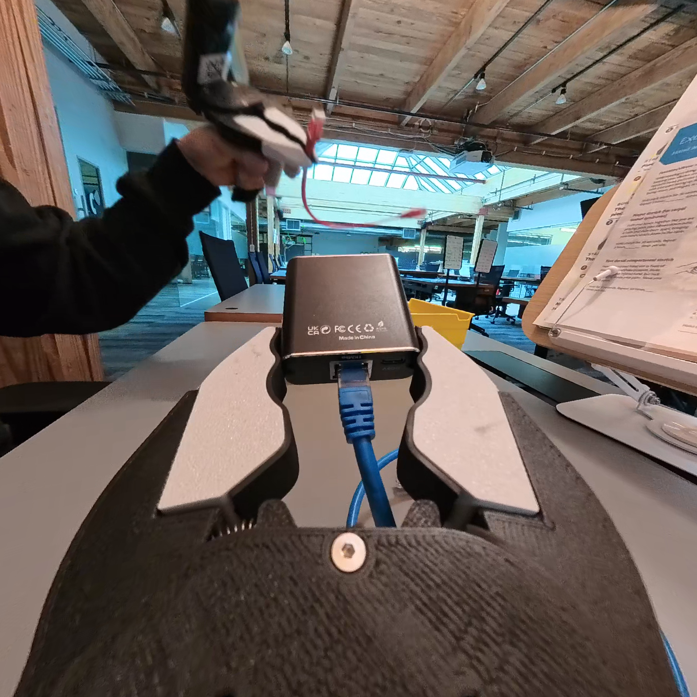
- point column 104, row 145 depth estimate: 3.95 meters
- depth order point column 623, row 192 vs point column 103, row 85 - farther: Point column 103, row 85
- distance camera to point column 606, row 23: 2.87 meters
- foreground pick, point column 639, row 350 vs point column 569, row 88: Point column 639, row 350
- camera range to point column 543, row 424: 0.35 meters
